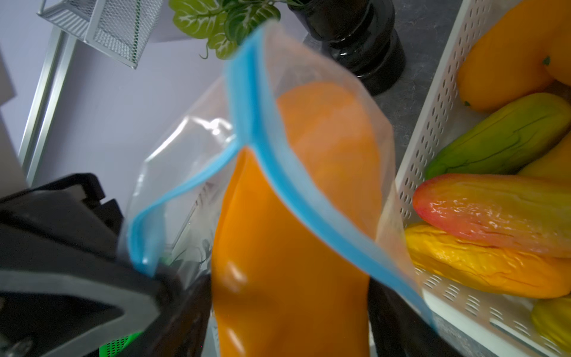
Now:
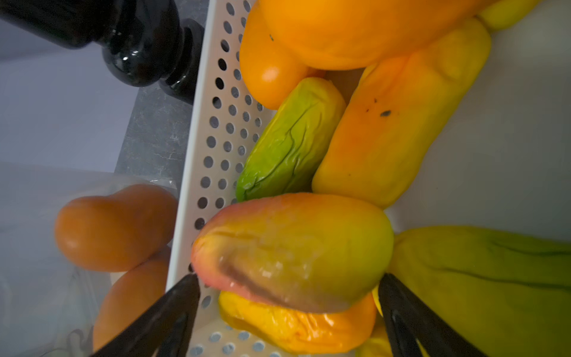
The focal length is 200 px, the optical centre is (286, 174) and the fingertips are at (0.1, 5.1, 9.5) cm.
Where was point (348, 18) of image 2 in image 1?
out of view
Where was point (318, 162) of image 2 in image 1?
[529, 160]
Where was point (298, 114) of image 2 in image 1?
[531, 119]
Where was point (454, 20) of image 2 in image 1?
out of view
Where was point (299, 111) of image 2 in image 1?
[533, 117]
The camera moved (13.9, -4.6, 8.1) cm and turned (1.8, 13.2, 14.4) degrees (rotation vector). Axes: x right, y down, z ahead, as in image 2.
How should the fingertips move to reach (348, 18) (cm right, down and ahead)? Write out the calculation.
Match in image 1: out of view, so can't triangulate
Estimated depth ≈ 8.1 cm
Right of the camera ≈ 2.5 cm
Down from the camera ≈ -5.9 cm
From the fingertips = (right, down, depth) - fingertips = (2.5, -5.9, 8.1) - (0.1, 5.1, 9.5) = (2.4, -11.0, -1.4) cm
Between the fingers? no
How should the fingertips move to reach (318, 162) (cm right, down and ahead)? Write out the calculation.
Match in image 1: (529, 160)
Lens distortion: small
Corrected for the turn = (529, 160) rotated by (-1.8, -13.2, -14.4) degrees = (431, 126)
Parallax in x = 431 - 318 = 113 px
Pixels from centre = 431 - 286 = 145 px
Depth = (focal length · move right - pixels from centre · move ahead) / parallax = (200 · 13.9 - 145 · 8.1) / 113 = (2780 - 1174.5) / 113 = 1605.5 / 113 = 14.2 cm
Right of the camera = (x - centre x) · depth / focal length = (318 - 286) · 14.2 / 200 = 2.3 cm
Down from the camera = (y - centre y) · depth / focal length = (162 - 174) · 14.2 / 200 = -0.9 cm
From the fingertips = (right, down, depth) - fingertips = (2.3, -0.9, 14.2) - (0.1, 5.1, 9.5) = (2.2, -6.0, 4.7) cm
Between the fingers? no
